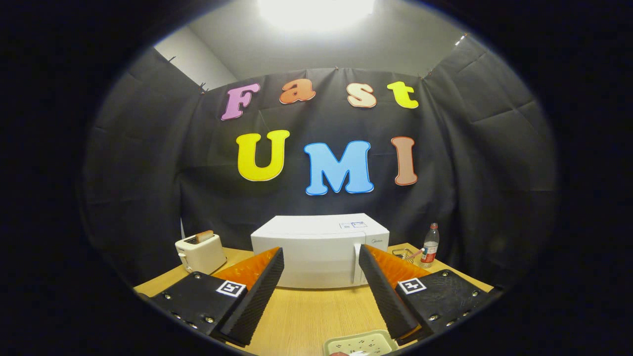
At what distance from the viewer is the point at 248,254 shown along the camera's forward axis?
69.9cm

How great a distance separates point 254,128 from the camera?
2.705 feet

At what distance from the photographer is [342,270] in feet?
1.325

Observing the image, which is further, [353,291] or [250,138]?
[250,138]

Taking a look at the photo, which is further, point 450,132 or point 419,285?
point 450,132

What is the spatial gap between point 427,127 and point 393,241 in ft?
2.515

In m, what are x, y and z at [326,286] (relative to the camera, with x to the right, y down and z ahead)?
(0.018, 0.368, 0.413)

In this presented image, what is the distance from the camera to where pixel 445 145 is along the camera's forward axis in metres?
0.703

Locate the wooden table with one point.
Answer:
[306,311]

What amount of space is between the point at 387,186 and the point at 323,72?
3.029 ft

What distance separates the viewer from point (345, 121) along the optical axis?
31.57 inches

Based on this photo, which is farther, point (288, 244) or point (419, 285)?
point (288, 244)

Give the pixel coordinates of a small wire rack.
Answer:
[405,254]

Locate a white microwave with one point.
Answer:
[316,249]

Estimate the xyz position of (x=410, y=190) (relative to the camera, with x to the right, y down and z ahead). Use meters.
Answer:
(0.472, 0.038, 0.761)

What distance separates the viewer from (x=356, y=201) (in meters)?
0.781

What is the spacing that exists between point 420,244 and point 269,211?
2.799 ft

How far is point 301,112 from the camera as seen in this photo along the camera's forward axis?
0.819 meters

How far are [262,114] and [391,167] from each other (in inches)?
31.38

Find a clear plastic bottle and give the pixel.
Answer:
[430, 244]

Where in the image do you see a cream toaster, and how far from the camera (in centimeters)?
(200, 253), 40.6 centimeters

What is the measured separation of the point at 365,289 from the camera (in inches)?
15.64

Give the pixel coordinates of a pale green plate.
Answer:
(358, 343)
